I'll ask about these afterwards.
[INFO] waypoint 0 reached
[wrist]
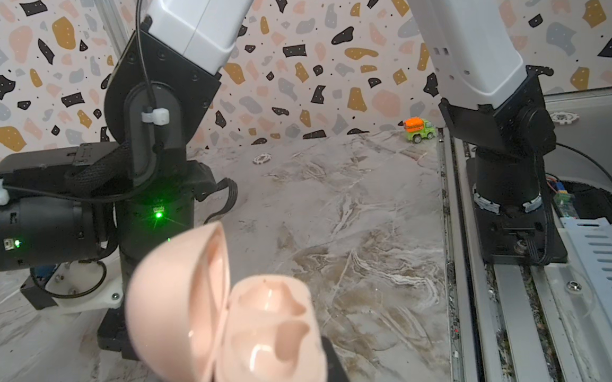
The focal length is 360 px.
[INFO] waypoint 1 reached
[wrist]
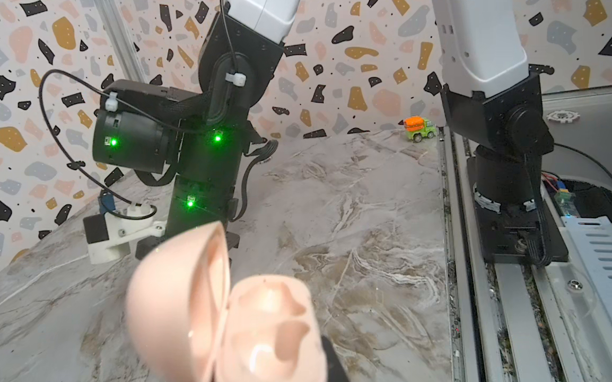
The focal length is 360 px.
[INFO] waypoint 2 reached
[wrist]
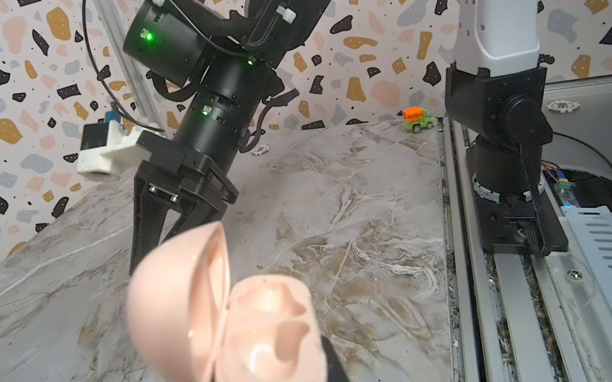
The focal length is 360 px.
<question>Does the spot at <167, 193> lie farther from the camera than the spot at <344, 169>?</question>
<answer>No.</answer>
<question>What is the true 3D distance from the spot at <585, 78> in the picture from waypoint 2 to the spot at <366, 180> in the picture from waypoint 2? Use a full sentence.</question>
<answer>The 3D distance between the spot at <585, 78> in the picture from waypoint 2 and the spot at <366, 180> in the picture from waypoint 2 comes to 43.4 centimetres.</answer>
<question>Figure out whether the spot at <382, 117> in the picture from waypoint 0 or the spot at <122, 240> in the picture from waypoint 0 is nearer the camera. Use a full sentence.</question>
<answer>From the camera's viewpoint, the closer of the spot at <122, 240> in the picture from waypoint 0 and the spot at <382, 117> in the picture from waypoint 0 is the spot at <122, 240> in the picture from waypoint 0.</answer>
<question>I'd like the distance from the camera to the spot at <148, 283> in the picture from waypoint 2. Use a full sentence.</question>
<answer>The z-distance from the camera to the spot at <148, 283> in the picture from waypoint 2 is 6.5 centimetres.</answer>
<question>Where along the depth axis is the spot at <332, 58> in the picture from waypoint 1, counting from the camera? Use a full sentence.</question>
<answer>The scene depth at the spot at <332, 58> in the picture from waypoint 1 is 75.1 centimetres.</answer>
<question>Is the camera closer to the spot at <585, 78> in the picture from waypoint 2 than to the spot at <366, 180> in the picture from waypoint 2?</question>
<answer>No.</answer>
